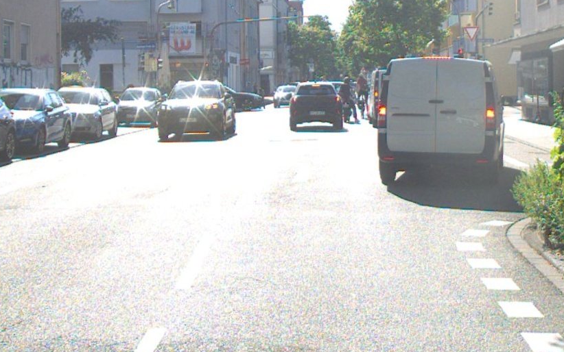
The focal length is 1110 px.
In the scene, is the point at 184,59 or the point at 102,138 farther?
the point at 184,59

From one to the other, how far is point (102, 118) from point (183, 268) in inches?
963

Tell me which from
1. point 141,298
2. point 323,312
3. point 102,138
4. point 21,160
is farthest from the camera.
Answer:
point 102,138

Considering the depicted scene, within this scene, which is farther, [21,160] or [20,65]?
[20,65]

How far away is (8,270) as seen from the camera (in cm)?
974

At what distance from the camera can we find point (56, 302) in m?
8.30

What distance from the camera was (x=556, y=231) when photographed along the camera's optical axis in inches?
410

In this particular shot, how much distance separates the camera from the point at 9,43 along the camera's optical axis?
40210 millimetres

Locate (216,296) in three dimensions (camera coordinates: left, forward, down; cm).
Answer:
(48, 828, 84)

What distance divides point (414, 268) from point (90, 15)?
72.0 meters

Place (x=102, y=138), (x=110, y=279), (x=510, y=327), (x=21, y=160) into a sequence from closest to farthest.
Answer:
(x=510, y=327) < (x=110, y=279) < (x=21, y=160) < (x=102, y=138)

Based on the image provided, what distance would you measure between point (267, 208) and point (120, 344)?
723 centimetres

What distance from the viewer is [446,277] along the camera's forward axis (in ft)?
30.0

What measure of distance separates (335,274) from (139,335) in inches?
93.9

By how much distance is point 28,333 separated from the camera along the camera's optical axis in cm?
725

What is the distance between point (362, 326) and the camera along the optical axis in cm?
735

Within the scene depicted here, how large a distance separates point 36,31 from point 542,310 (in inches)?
1471

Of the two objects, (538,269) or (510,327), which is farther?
(538,269)

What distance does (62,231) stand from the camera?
12.3m

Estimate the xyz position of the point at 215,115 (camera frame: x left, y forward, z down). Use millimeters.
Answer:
(1929, 32599, -1699)

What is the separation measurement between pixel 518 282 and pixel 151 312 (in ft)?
9.72

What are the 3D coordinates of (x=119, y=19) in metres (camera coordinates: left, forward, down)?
(11.57, 79.05, -10.65)

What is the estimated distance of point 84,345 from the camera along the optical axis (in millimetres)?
6873
